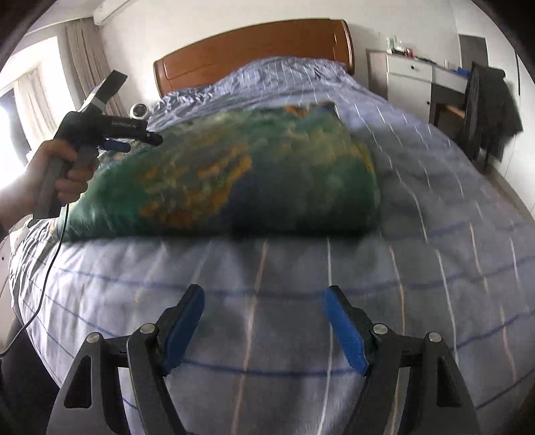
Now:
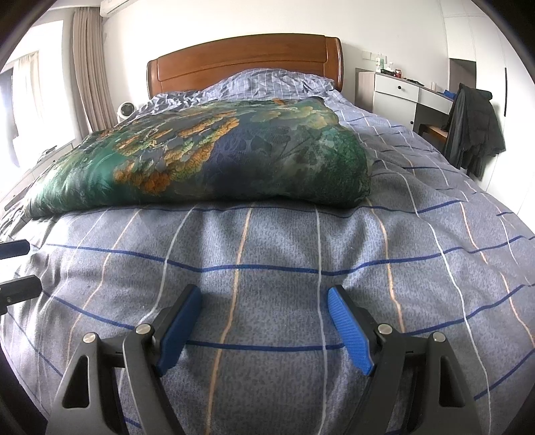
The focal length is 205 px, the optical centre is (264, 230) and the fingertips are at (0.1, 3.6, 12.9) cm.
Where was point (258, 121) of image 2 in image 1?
[272, 161]
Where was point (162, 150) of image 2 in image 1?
[182, 190]
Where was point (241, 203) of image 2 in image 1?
[258, 234]
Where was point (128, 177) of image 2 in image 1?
[153, 212]
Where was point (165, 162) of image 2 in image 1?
[186, 201]
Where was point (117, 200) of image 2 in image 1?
[142, 231]
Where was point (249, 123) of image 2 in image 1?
[263, 164]
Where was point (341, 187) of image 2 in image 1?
[353, 215]
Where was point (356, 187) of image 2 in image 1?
[365, 218]
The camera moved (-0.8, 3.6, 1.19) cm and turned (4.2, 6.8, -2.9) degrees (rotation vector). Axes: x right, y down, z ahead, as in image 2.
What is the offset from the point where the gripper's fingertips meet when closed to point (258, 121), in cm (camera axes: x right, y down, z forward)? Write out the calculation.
Match in image 1: (272, 161)
Lens distortion: too large to triangulate
Estimated depth ~ 14.3 cm
Right of the camera ~ -0.4 cm
Down from the camera ~ -8.4 cm
Offset = (right, down, depth) - fingertips = (-0.4, -8.4, 14.3) - (0.1, 3.6, 12.9) = (-0.5, -12.0, 1.4) cm
Between the fingers? no
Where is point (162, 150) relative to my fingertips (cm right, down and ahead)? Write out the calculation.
Match in image 1: (182, 190)
Lens distortion: too large to triangulate
Estimated depth ~ 14.4 cm
Right of the camera ~ -8.4 cm
Down from the camera ~ -6.5 cm
Offset = (right, down, depth) - fingertips = (-8.4, -6.5, 14.4) - (0.1, 3.6, 12.9) = (-8.5, -10.1, 1.5) cm
Between the fingers? no
